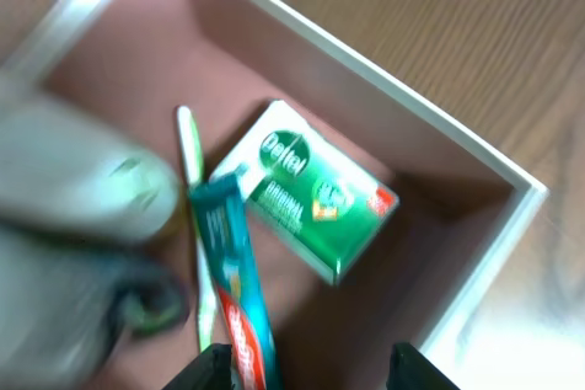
Query: Relative to my gripper, is the toothpaste tube @ x=216, y=201 on the left or the right?
Result: Left
Query: L/R offset to the green toothbrush from the tips?
Result: 6.7 cm to the left
Query: Along the direction of approach, how far does the green toothbrush lie ahead of the tips?
Result: ~16.9 cm
Query: How far ahead along the tool axis is the toothpaste tube @ x=216, y=201 from the TCP?
Result: ~11.8 cm
Query: In the gripper's own frame, what's the up/down move from the current aim to the green toothbrush?
Result: 1.9 cm up
